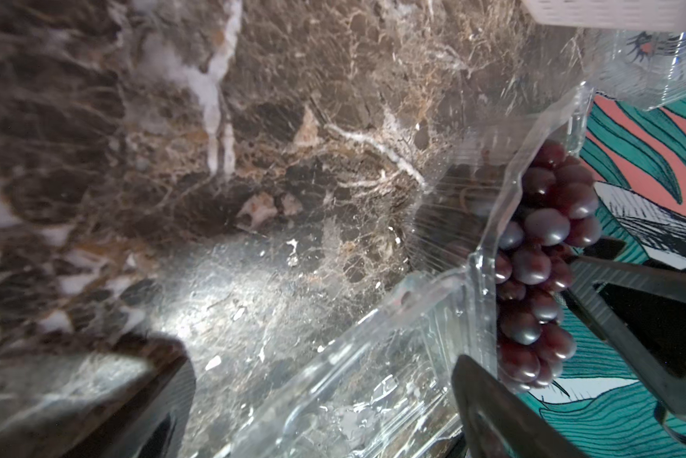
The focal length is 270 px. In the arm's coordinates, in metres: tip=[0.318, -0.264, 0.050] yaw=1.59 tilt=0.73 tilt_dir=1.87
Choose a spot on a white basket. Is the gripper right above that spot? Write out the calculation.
White basket: at (577, 10)
Where the gripper would land: (274, 324)
Error right in the picture ≈ 0.211 m
Error up in the picture ≈ 0.148 m
Picture right, in the arm's axes = (cos(yaw), sin(yaw)) = (cos(1.59), sin(1.59)) = (-0.019, 1.000)
Picture up, in the arm's axes = (-sin(yaw), cos(yaw)) = (-1.000, -0.019)
Move = error right · picture right + error up · picture up = 0.211 · (-0.019, 1.000) + 0.148 · (-1.000, -0.019) = (-0.152, 0.208) m
Goal = tip + move = (0.318, -0.264) + (-0.152, 0.208) = (0.166, -0.056) m
Length of the move = √((-0.152)² + 0.208²) = 0.258 m
Lined up (within 0.02 m)? 0.258 ≥ 0.02, so no
